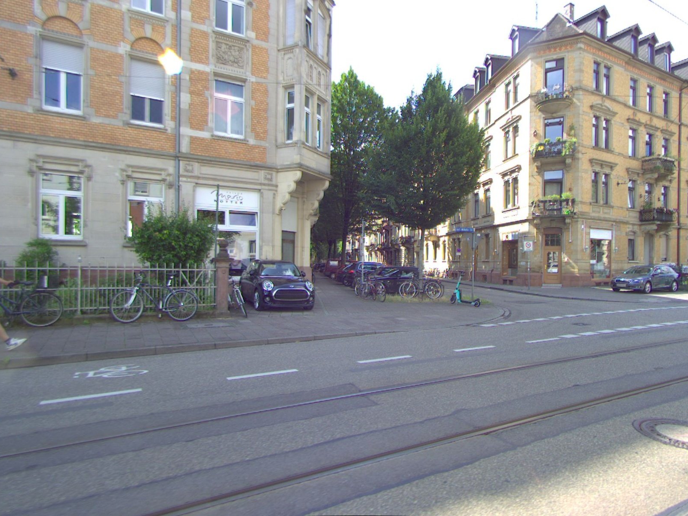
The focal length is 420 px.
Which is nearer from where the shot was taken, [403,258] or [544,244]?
[544,244]

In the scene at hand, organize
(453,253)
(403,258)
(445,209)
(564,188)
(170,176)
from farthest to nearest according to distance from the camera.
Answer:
(403,258), (453,253), (564,188), (445,209), (170,176)

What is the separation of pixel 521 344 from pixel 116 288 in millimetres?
8349

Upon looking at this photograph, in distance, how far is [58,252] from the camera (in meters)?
14.1

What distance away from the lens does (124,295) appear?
9.81 metres

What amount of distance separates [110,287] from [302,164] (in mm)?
9339

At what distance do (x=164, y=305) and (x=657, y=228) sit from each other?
118 ft

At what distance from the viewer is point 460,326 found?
10.1 m

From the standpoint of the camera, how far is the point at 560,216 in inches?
1066

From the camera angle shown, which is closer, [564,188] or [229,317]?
[229,317]

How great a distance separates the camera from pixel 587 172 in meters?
27.4

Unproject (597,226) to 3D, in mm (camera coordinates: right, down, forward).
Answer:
(17055, -2040, 27822)

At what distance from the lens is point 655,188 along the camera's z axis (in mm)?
31679

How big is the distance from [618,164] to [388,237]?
45.7 m

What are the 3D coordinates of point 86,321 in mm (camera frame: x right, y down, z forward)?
(-5423, 1288, 9190)

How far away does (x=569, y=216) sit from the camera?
88.1ft

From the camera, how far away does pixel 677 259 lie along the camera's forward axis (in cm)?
3292

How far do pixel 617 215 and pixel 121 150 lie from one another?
30291mm

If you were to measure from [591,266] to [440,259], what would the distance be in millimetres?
18433

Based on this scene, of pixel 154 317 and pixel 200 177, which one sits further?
pixel 200 177

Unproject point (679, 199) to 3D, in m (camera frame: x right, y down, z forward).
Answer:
(27.13, -4.54, 33.10)

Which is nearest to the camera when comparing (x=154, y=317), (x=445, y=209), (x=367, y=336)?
(x=367, y=336)

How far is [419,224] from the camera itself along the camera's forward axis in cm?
1720
